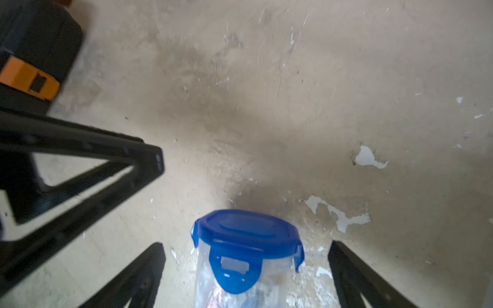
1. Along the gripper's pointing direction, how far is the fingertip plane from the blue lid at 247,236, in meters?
0.018 meters.
